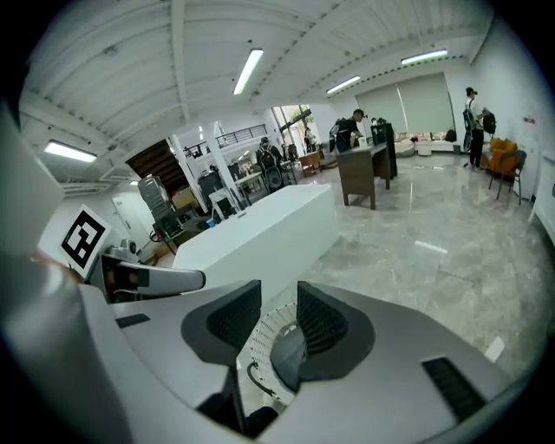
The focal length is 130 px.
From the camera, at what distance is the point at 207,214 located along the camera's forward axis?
11.809 feet

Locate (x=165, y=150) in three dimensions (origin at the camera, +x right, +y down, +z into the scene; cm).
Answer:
(-352.0, -210.4, 311.1)

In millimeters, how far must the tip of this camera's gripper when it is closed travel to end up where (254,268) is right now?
806

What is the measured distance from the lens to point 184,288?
120 mm

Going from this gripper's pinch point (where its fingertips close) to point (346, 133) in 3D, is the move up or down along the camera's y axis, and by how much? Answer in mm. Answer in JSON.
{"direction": "up", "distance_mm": 1785}

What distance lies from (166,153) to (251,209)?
4240 millimetres

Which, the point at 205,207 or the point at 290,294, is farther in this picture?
the point at 205,207

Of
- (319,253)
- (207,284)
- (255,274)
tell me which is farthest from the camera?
(319,253)

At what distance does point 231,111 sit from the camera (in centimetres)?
302.0

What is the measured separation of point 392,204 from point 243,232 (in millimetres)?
1867

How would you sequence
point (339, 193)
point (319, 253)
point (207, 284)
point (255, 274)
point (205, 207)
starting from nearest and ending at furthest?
point (207, 284) < point (255, 274) < point (319, 253) < point (339, 193) < point (205, 207)

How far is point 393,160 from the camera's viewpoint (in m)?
1.91

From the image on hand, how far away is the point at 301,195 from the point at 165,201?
3.81 meters

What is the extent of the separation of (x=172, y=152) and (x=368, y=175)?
513.0 centimetres

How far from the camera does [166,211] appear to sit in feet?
10.00

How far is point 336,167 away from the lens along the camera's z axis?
4.37 meters

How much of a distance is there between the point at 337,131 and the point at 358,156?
1546mm

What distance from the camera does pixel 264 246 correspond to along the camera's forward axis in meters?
0.85

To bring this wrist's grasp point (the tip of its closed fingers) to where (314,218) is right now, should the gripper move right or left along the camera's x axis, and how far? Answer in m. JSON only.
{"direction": "right", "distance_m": 0.312}

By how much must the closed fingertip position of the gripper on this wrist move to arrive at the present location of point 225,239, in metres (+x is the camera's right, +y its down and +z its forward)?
(-0.383, 0.113, 0.826)

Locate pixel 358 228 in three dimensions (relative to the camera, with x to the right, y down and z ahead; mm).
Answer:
(901, 123, 1323)

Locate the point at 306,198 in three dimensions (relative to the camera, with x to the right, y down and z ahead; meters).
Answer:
(0.243, -0.161, 1.074)

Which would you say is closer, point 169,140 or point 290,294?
point 290,294

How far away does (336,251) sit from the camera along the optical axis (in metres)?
1.17

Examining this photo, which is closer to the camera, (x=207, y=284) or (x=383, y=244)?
(x=207, y=284)

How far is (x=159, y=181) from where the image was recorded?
9.965 ft

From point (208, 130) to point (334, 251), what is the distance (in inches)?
157.08
